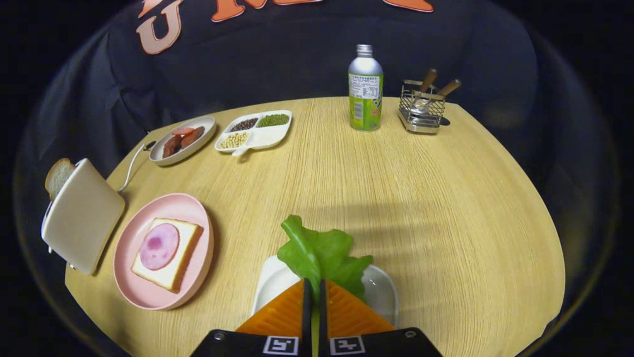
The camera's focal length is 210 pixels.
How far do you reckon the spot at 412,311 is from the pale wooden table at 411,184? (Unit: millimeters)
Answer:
around 192 millimeters
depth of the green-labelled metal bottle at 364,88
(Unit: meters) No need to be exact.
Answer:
around 0.31 meters
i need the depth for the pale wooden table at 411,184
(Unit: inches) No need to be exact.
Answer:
around 11 inches
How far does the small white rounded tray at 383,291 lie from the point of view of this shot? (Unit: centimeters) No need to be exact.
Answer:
around 16 centimeters
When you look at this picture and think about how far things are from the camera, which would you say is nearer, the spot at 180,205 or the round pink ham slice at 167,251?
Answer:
the round pink ham slice at 167,251
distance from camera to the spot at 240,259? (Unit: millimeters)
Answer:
around 215 millimeters
